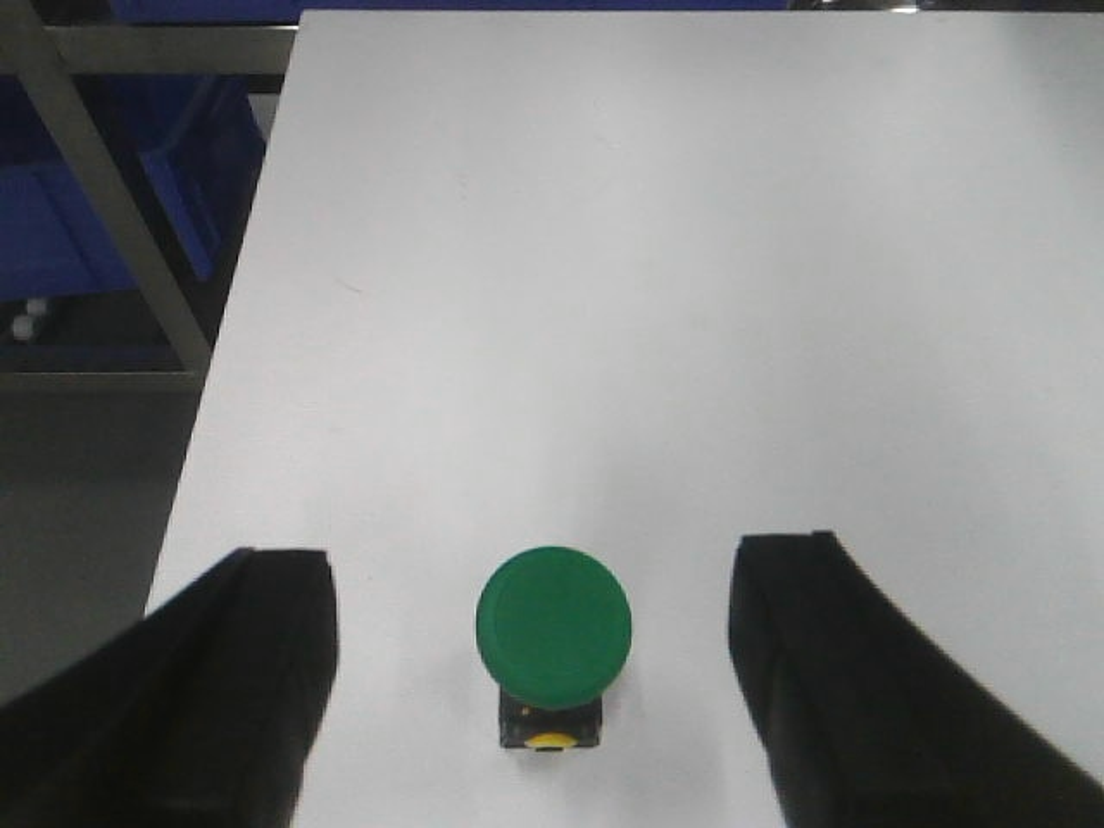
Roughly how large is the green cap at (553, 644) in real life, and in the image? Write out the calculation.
Actual size ≈ 3.9 cm
Edges: (553, 547), (553, 709)
Apparent size = 709 - 547 = 162 px
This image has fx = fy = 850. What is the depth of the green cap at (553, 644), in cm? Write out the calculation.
Depth = focal length * actual size / apparent size = 850 * 3.9 / 162 = 20.5 cm
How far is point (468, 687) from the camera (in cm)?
27.7
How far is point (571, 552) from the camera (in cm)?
21.9
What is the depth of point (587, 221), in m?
0.392
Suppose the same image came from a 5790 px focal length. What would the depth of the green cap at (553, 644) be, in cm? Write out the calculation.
Depth = focal length * actual size / apparent size = 5790 * 3.9 / 162 = 139.4 cm
